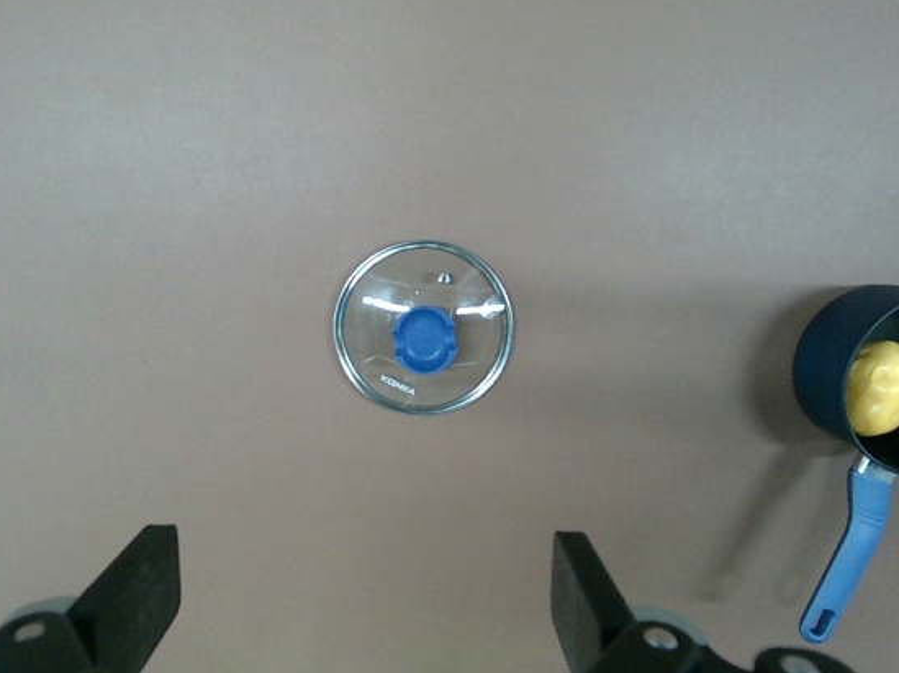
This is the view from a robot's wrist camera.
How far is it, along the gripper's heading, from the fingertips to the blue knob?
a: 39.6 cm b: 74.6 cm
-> a
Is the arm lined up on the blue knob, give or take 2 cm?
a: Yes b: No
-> b
